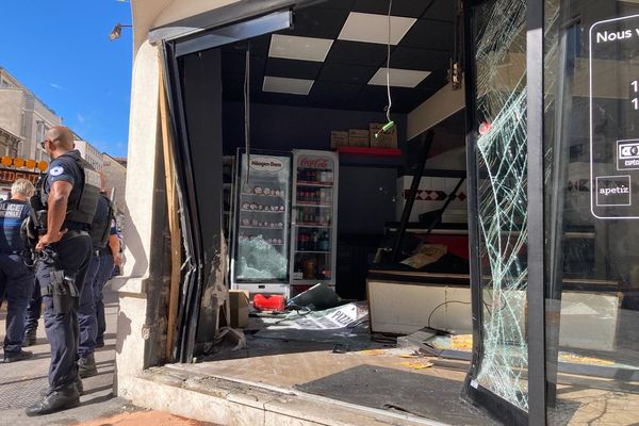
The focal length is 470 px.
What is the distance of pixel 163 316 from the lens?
12.0 feet

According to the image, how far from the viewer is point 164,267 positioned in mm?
3662

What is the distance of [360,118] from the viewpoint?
8.24 meters

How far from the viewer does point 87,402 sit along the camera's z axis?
342cm

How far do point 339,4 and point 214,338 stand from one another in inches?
136

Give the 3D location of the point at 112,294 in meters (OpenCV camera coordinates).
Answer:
(-4.40, 1.73, 9.89)

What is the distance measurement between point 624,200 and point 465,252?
549 cm

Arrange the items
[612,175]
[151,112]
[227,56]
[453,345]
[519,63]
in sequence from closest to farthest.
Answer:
1. [612,175]
2. [519,63]
3. [151,112]
4. [453,345]
5. [227,56]

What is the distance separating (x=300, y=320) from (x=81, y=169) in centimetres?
337

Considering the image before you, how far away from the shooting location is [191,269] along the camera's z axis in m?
3.68

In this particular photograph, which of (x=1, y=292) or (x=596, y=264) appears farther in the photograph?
(x=1, y=292)

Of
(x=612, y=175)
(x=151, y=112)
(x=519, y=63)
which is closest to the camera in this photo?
(x=612, y=175)

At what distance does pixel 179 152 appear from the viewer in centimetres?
362

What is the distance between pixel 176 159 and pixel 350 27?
2719mm

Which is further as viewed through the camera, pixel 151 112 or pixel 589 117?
pixel 151 112

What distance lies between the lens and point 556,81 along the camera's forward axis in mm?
2336

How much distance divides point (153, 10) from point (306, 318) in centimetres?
394

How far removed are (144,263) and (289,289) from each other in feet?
13.6

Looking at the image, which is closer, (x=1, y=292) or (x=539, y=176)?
(x=539, y=176)

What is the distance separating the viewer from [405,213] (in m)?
6.75

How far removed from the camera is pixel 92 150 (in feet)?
160

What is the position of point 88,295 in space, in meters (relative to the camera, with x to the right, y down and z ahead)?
(-2.03, 0.73, 4.09)

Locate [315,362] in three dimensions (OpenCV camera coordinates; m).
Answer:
(-0.03, 1.25, 3.89)
